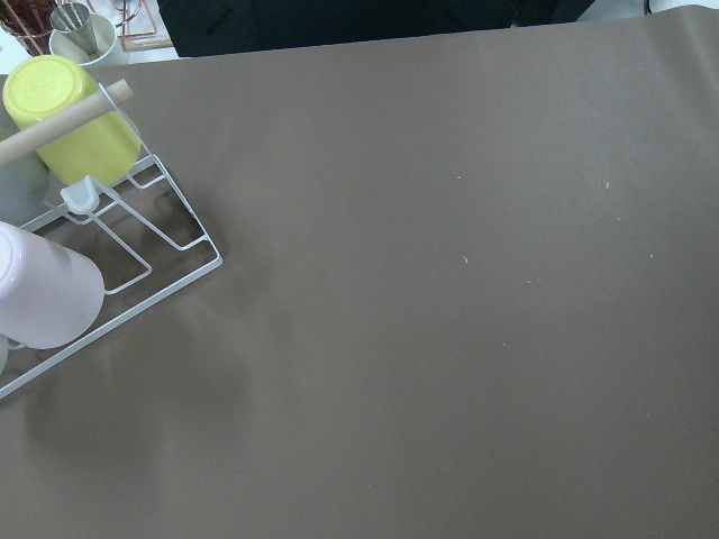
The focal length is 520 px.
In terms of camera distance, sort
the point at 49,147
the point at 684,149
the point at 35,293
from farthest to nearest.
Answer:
the point at 684,149 > the point at 49,147 > the point at 35,293

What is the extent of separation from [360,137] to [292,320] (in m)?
0.199

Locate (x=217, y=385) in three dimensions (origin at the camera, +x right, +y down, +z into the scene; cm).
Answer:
(-12.2, 9.7, 44.5)

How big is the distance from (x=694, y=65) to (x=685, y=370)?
1.110 feet

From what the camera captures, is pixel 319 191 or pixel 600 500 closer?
pixel 600 500

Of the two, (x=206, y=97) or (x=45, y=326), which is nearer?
(x=45, y=326)

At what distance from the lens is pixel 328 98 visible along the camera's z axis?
54.3 centimetres

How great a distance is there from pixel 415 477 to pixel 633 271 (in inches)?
10.85

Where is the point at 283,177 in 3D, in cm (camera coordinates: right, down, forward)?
(-7.5, -9.3, 51.2)

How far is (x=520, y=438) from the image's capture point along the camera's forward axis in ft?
1.428

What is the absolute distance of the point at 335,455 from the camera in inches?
16.87

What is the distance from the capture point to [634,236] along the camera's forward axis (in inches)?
19.61

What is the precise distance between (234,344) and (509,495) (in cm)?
26.1

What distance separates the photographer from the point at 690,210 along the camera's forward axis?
50.8 cm

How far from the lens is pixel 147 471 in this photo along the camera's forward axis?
16.62 inches

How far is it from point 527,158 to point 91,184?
39.3cm

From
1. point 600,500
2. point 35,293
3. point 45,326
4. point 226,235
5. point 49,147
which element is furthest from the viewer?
point 226,235

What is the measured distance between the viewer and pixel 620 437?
437 mm

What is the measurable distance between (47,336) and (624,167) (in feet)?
1.728

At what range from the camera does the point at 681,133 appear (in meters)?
0.537

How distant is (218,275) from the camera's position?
47.8cm

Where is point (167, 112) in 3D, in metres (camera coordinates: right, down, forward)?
(-0.196, -0.163, 0.534)

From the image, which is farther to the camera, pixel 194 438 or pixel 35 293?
pixel 194 438
